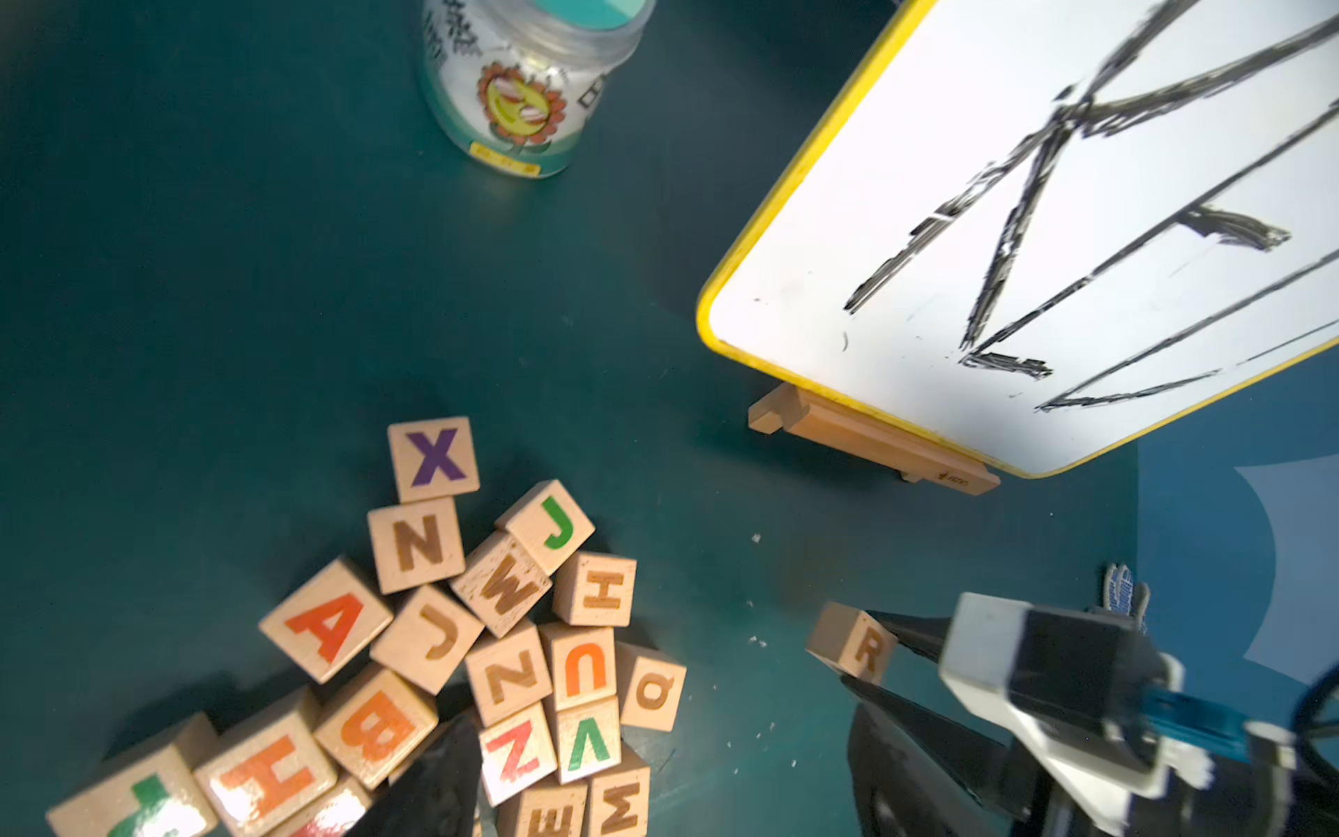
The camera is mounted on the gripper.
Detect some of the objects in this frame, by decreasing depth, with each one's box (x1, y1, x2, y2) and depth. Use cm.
1. whiteboard with yellow frame: [697, 0, 1339, 476], 19.4 cm
2. clear plastic jar: [422, 0, 654, 178], 18.3 cm

